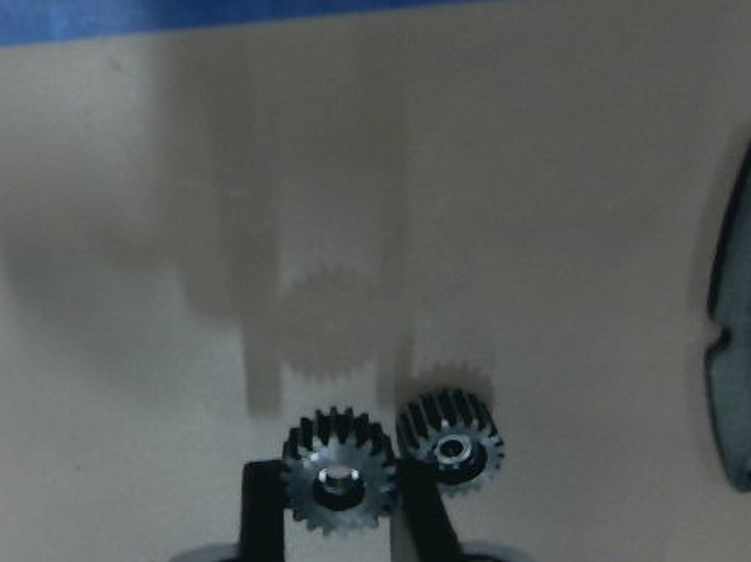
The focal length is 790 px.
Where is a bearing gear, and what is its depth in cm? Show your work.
Pixel: (340, 454)
Edges: (338, 411), (338, 530)
Apparent size = 530 - 411 = 119 px
Actual size ≈ 2.2 cm
Distance = focal length · actual size / apparent size = 790 · 2.2 / 119 = 14.6 cm
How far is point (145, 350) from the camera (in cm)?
16.5
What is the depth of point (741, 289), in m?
0.161
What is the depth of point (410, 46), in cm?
14.2
